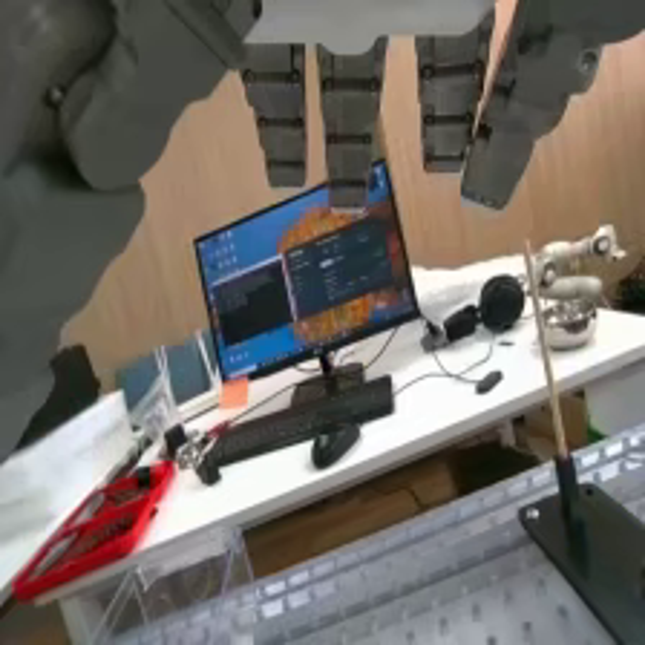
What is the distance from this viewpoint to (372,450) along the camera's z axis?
694mm

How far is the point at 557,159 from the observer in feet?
8.604

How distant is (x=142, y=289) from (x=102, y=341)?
390 mm

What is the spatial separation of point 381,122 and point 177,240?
4.807 ft

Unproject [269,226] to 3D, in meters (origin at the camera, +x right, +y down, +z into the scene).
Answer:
(-0.154, -0.191, 1.056)

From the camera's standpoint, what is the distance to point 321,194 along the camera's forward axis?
1038 millimetres

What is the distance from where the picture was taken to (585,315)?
0.755 metres

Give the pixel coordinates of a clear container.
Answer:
[177, 583]

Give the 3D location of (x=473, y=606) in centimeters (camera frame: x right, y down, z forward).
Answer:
(10.8, 15.8, 28.7)

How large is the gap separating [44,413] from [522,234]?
2645 millimetres

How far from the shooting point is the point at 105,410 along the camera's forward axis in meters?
1.192

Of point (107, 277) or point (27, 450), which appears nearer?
point (27, 450)

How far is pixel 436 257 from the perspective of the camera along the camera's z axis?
2.542 m

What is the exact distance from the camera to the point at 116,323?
8.771 feet

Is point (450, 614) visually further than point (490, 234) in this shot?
No

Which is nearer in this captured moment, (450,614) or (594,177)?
(450,614)

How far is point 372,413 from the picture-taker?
808 millimetres

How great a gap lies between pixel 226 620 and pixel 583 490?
1.047 ft
